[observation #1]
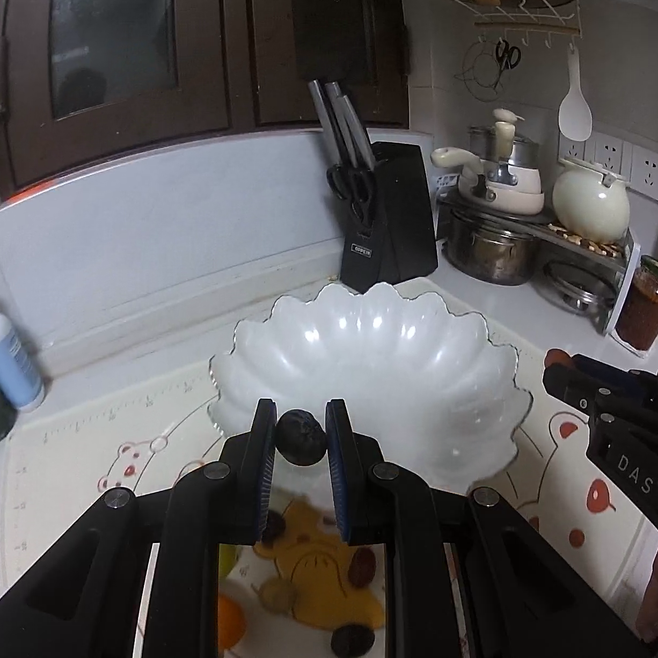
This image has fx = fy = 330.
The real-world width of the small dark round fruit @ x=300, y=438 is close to 18 millimetres.
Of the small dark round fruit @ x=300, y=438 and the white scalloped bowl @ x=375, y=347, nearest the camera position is the small dark round fruit.
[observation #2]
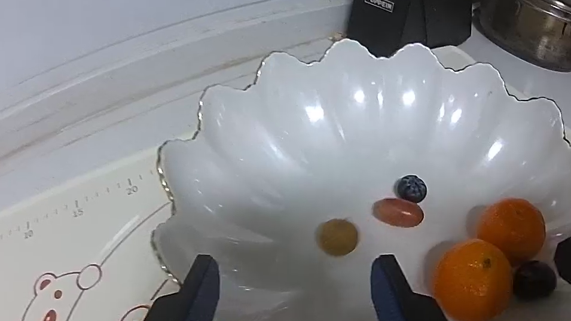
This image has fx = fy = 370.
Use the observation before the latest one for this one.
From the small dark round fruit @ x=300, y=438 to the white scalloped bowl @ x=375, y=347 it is 282 millimetres.
